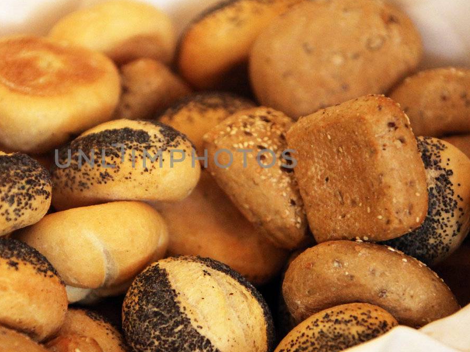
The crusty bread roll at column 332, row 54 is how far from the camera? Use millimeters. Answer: It's 541 mm away.
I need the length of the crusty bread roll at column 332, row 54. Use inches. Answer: That's around 3.5 in.
